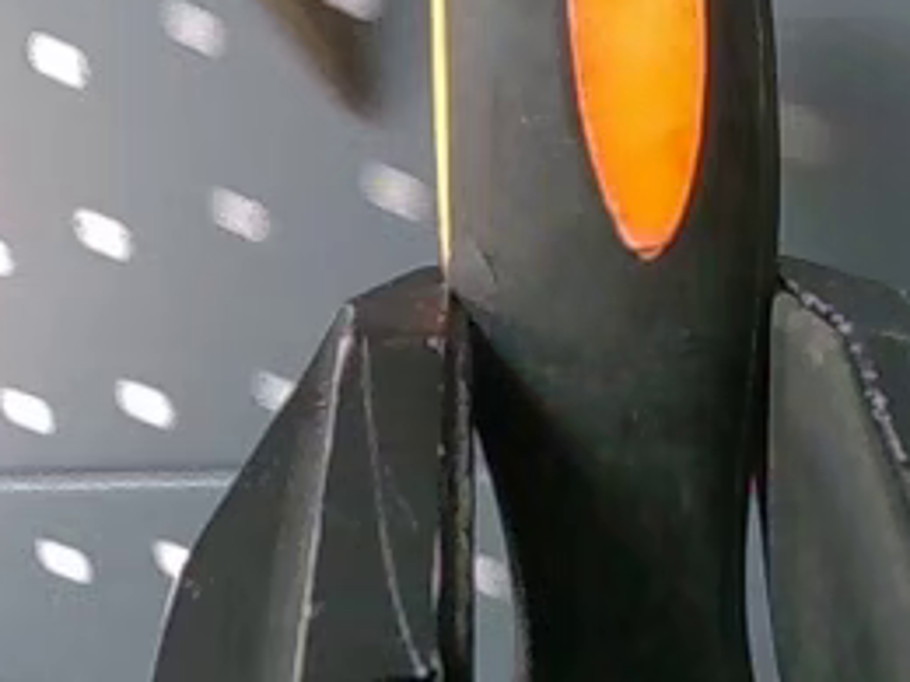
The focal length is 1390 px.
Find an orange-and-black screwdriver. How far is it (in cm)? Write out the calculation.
Location: (600, 47)
Opposite edges: (447, 274), (772, 264)
Span in the image = √((772 − 447)² + (274 − 264)²) = 325 px
Real span ≈ 2.1 cm
Distance from the camera = focal length × real span / span in the image = 1390 × 2.1 / 325 = 9.0 cm
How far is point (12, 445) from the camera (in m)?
0.215
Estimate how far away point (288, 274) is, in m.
0.183
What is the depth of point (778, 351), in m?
0.089
